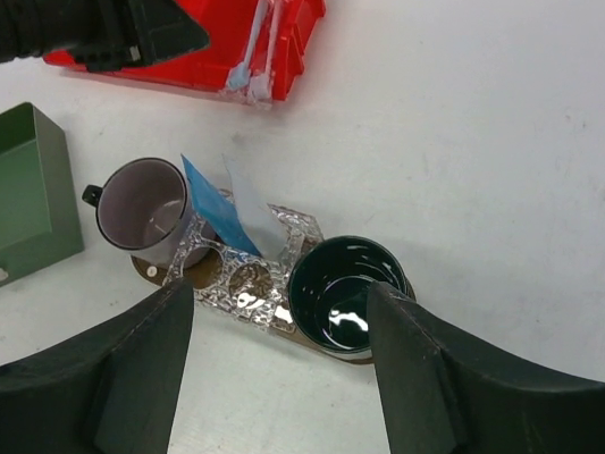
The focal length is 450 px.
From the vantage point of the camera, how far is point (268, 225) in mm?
316

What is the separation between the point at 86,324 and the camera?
0.48 m

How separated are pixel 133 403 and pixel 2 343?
0.52m

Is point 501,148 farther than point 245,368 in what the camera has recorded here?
Yes

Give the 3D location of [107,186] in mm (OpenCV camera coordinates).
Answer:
(-179, -37, 403)

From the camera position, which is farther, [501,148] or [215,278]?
[501,148]

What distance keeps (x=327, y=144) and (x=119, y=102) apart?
29.4 centimetres

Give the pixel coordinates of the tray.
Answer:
(145, 269)

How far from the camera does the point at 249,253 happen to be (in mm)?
361

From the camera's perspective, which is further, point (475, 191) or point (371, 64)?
point (371, 64)

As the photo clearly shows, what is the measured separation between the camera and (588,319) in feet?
1.29

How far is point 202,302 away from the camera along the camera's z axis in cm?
35.6

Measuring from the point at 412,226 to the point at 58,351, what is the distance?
0.40m

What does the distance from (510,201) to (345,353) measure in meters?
0.24

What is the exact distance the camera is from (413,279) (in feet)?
1.42

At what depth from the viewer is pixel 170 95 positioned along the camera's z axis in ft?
1.89

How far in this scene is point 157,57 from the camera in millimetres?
342

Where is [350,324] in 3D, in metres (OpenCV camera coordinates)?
(0.043, 0.088, 0.407)
